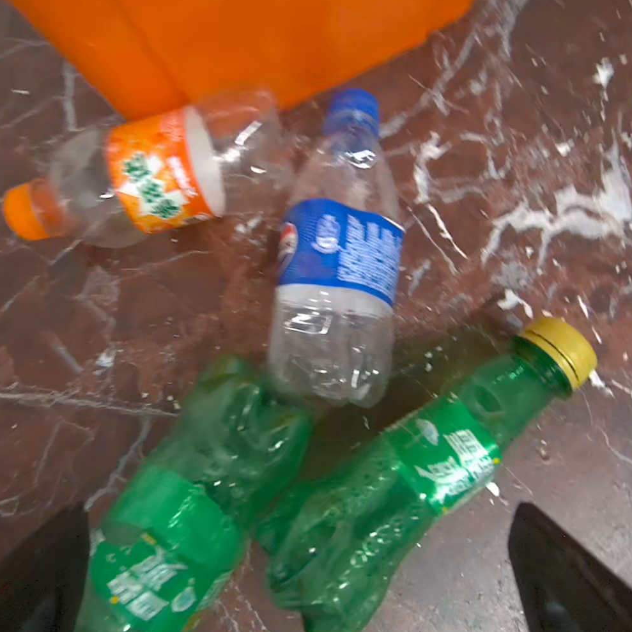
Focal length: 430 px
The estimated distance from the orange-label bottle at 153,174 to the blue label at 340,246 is 3.9 inches.
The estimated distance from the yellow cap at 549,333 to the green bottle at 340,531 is 4.5 inches.
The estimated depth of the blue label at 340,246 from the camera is 7.9 inches.
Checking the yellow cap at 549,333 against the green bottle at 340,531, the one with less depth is the green bottle.
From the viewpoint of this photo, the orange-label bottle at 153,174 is 8.4 inches away.
